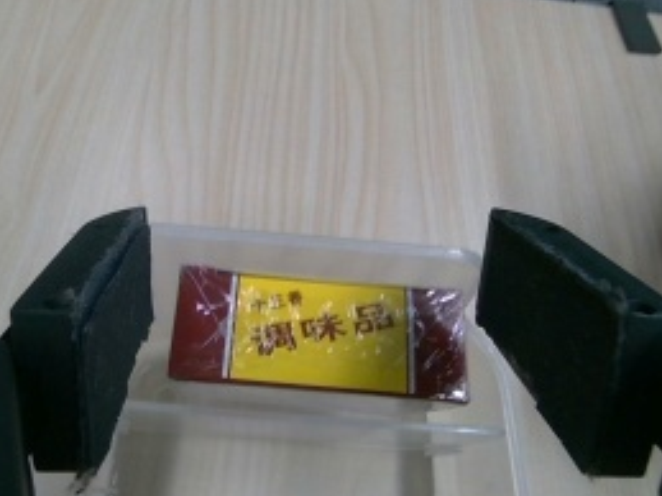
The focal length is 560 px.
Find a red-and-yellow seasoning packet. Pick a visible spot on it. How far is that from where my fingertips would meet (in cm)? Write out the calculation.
Where the fingertips would meet: pixel (315, 249), depth ≈ 11.4 cm
Red-and-yellow seasoning packet: pixel (269, 331), depth ≈ 9.3 cm
Ahead = object depth - fingertip depth = 9.3 - 11.4 = -2.1 cm
Right of the fingertips ≈ -0.9 cm
Down from the fingertips ≈ 1.2 cm
Total distance = √(ahead² + right² + down²) = √((-2.1)² + (-0.9)² + 1.2²) = 2.6 cm
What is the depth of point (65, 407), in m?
0.069
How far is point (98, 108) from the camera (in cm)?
29.0
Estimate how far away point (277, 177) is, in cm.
27.8
